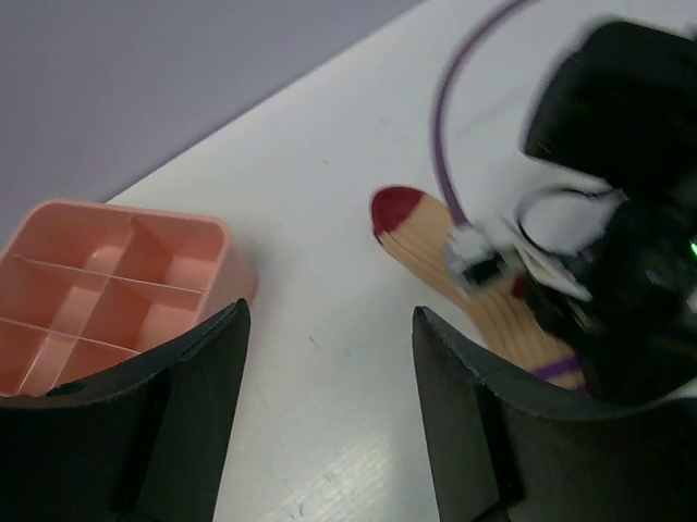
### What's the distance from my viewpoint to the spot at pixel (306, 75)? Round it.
about 56 centimeters

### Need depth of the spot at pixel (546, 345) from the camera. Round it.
about 33 centimeters

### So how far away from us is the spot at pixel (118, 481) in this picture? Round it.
about 7 centimeters

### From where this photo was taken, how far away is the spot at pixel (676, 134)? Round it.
about 20 centimeters

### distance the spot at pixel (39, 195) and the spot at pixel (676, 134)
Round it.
about 58 centimeters

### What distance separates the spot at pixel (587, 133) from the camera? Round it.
about 21 centimeters

